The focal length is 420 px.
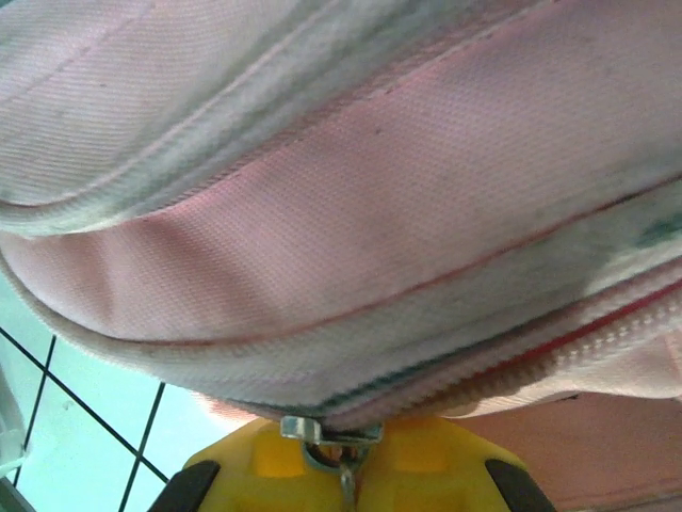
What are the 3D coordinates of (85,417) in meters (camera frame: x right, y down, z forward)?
(-0.166, 0.102, 0.272)

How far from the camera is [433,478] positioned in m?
0.061

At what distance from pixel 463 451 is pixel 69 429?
305 millimetres

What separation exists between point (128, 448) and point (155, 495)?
0.032 metres

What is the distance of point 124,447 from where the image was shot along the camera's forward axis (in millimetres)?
257

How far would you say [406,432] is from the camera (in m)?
0.072

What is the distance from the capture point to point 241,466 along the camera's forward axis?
0.206 feet

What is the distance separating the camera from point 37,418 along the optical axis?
0.965ft

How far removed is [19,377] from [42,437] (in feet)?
0.154

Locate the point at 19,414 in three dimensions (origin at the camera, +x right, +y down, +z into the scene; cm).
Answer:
(-23.3, 11.1, 30.2)

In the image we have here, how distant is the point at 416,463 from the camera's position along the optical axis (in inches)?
2.53

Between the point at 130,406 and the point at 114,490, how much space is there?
0.058 metres

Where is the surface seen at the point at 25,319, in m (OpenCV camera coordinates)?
(-0.226, 0.042, 0.298)

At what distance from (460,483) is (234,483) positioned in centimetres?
3.2

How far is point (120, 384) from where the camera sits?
25.6 centimetres

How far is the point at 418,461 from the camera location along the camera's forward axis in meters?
0.064

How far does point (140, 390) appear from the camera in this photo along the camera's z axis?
9.81 inches
